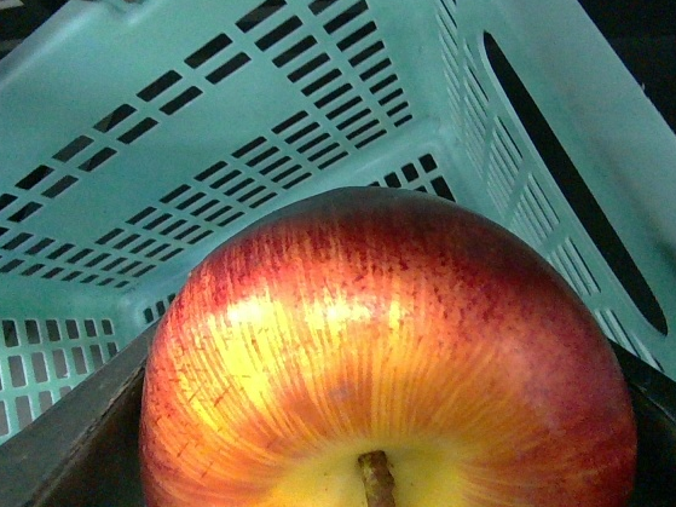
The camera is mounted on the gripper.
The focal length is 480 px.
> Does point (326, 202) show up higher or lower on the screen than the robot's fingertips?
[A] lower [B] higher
B
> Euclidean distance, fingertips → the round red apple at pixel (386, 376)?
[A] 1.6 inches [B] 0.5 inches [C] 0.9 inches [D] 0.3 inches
A
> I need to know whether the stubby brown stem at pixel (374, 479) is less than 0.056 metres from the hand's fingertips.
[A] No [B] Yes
B
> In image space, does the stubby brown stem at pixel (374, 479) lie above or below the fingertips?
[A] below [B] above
A
